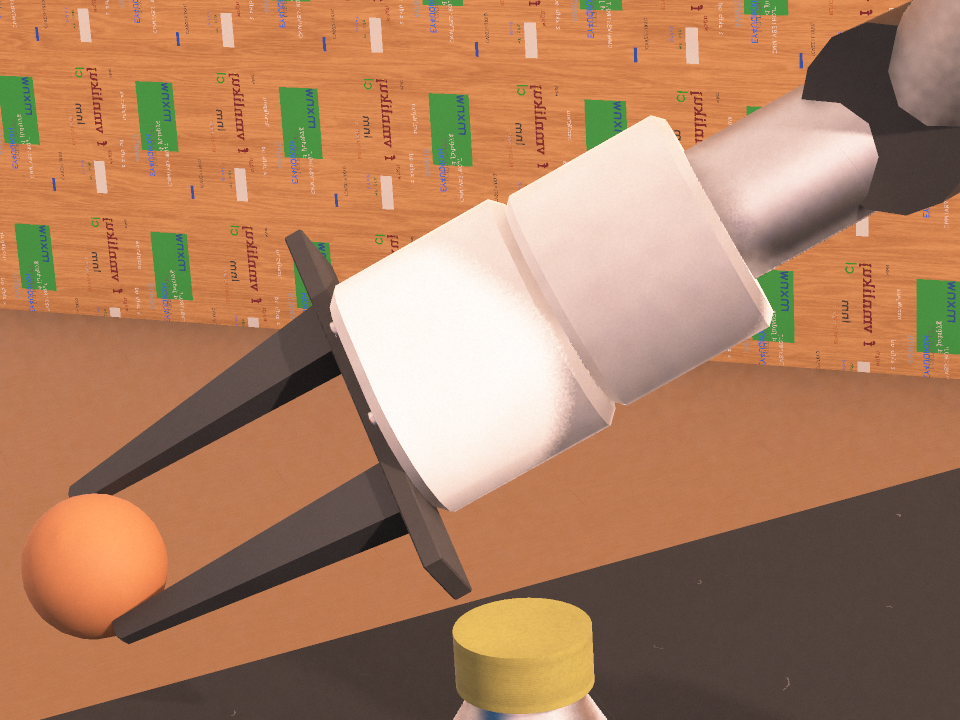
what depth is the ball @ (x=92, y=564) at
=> 80.9 centimetres
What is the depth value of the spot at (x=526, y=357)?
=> 78.0 centimetres
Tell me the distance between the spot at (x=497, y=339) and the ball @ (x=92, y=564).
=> 13.5 centimetres
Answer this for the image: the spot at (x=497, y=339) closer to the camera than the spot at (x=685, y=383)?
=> yes
